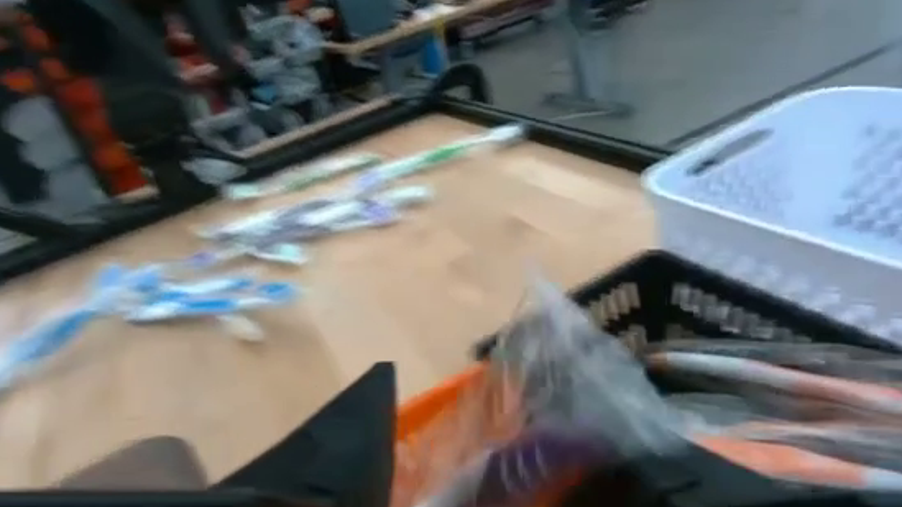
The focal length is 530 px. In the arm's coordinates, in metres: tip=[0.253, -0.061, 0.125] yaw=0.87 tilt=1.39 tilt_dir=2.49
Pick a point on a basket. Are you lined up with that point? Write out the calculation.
Basket: pixel (792, 200)
Spot straight below the gripper: below the picture
Gap right in the picture ~ 0.199 m
Gap up in the picture ~ 0.211 m
Picture right, in the arm's axes = (cos(yaw), sin(yaw)) = (cos(0.87), sin(0.87)) = (0.645, 0.764)
Picture up, in the arm's axes = (-sin(yaw), cos(yaw)) = (-0.764, 0.645)
Move = gap right * picture right + gap up * picture up = 0.199 * (0.645, 0.764) + 0.211 * (-0.764, 0.645) = (-0.033, 0.288) m
Target = tip + move = (0.253, -0.061) + (-0.033, 0.288) = (0.220, 0.227) m
Length of the move = sqrt((-0.033)**2 + 0.288**2) = 0.290 m
Lined up (within 0.02 m)? 0.290 >= 0.02, so no
